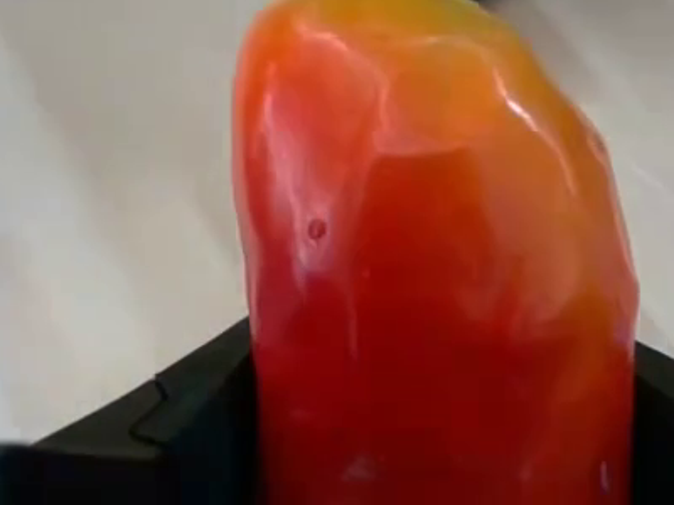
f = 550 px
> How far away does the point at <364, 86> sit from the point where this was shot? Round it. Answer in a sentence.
In camera coordinates, the point at <364, 86> has a depth of 0.07 m.
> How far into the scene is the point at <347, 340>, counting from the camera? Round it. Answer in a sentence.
The range from the camera to the point at <347, 340> is 0.07 m.
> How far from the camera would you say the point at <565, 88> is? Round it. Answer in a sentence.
The picture puts the point at <565, 88> at a depth of 0.23 m.
